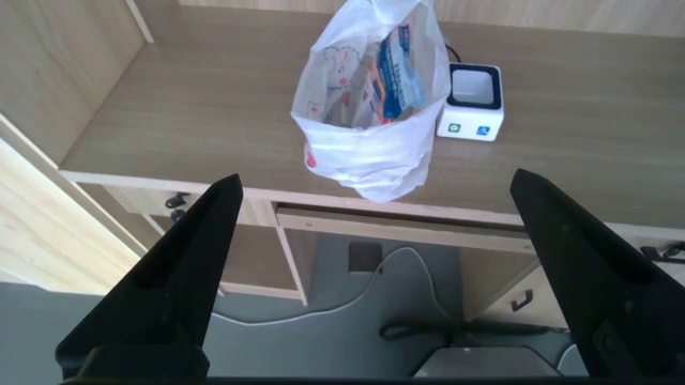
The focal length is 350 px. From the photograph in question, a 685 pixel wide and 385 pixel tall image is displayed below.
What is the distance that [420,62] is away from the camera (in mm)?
441

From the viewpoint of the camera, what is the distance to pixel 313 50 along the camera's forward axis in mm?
574

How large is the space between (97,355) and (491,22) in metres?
0.852

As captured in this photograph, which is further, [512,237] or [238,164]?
[512,237]

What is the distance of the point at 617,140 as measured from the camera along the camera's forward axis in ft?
1.865

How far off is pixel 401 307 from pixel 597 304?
1071 millimetres

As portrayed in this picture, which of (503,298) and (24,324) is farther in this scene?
(24,324)

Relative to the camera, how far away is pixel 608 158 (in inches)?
21.56

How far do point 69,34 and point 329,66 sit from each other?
0.389 m

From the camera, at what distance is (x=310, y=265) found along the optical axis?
3.554ft

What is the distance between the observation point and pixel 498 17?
2.351ft

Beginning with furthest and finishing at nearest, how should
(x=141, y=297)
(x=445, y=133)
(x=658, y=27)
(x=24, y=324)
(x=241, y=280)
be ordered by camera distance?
(x=24, y=324)
(x=241, y=280)
(x=658, y=27)
(x=445, y=133)
(x=141, y=297)

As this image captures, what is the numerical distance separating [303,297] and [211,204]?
0.992 m

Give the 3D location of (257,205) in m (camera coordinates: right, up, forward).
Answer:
(-0.135, -0.010, 0.574)

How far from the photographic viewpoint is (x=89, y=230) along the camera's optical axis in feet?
2.213

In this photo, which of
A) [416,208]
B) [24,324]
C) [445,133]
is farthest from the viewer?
[24,324]

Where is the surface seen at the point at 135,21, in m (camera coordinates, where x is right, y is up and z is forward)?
(-0.383, 0.333, 0.656)

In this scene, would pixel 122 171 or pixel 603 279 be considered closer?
pixel 603 279

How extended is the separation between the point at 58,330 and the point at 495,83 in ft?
4.667

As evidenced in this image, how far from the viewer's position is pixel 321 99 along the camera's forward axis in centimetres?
53.1

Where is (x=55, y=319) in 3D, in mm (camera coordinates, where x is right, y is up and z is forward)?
(-934, -389, 1154)

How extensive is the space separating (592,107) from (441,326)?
72.7 cm

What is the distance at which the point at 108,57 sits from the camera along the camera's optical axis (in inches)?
23.72
